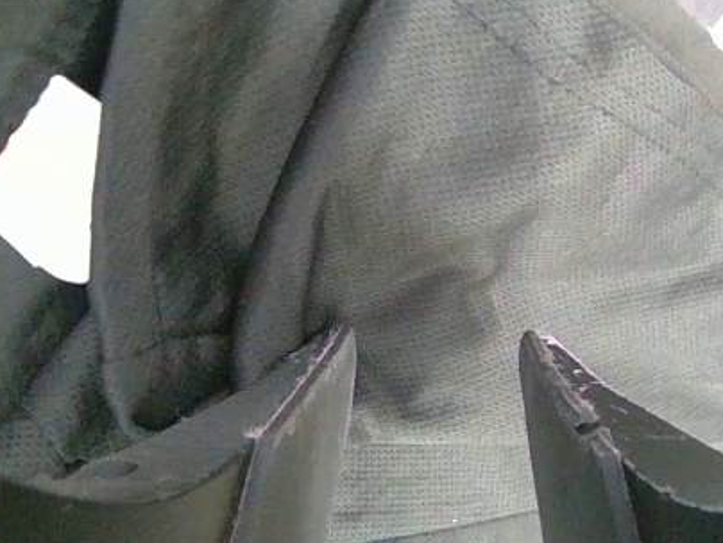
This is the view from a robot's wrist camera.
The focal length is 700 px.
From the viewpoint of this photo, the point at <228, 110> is 0.124 m away.
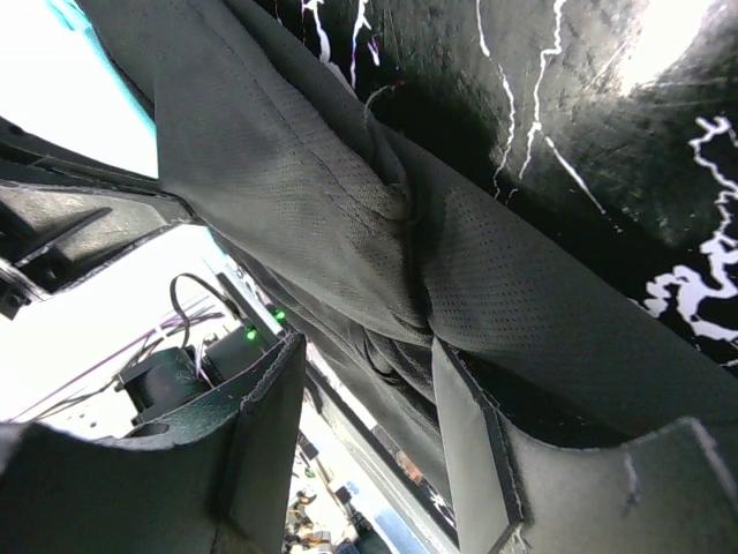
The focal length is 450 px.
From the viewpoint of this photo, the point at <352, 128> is 0.116 m away.
